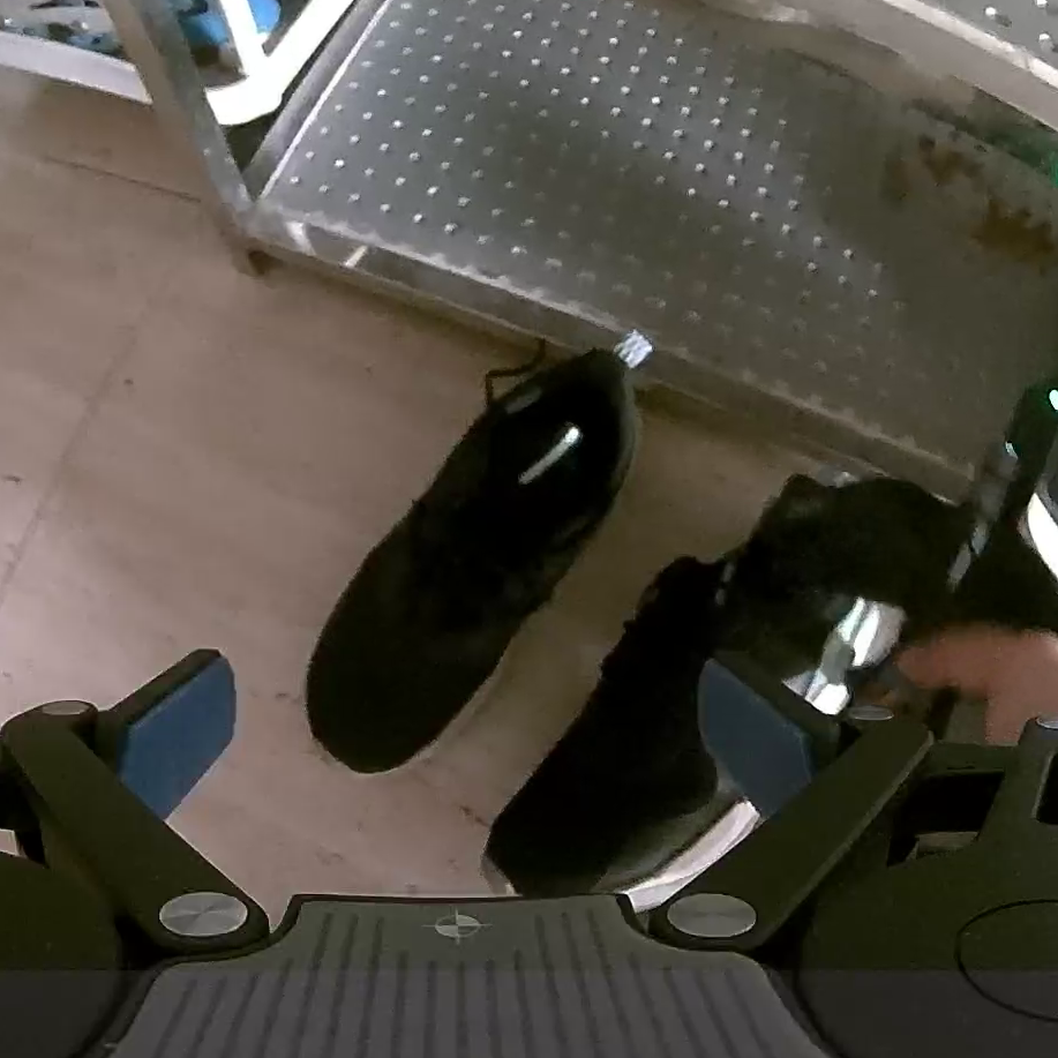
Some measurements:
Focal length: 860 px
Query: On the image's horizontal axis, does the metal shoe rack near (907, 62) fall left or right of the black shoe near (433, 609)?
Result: Right.
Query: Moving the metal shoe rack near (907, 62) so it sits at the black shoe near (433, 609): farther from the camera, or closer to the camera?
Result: Farther.
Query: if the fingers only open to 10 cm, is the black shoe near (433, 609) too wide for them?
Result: No.
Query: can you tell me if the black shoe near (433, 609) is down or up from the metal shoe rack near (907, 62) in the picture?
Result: Down.
